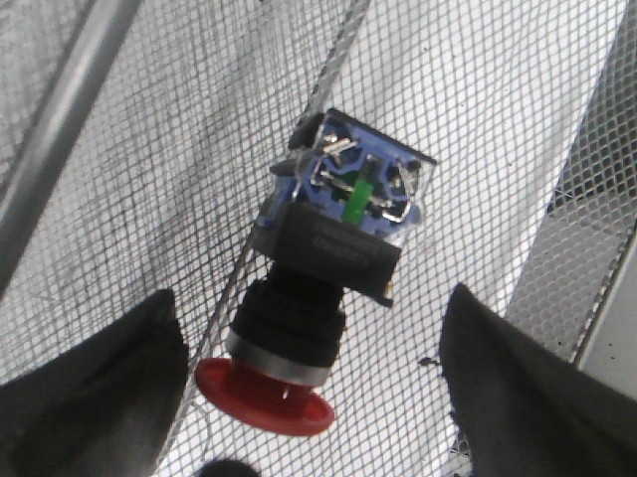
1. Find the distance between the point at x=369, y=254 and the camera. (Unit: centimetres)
12.0 centimetres
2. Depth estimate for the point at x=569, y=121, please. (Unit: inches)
9.9 inches
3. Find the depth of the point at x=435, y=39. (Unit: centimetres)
24.5 centimetres
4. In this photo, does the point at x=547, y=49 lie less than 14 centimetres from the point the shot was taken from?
no
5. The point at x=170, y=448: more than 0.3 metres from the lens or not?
no
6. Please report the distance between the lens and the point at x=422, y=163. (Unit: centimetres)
12.3 centimetres
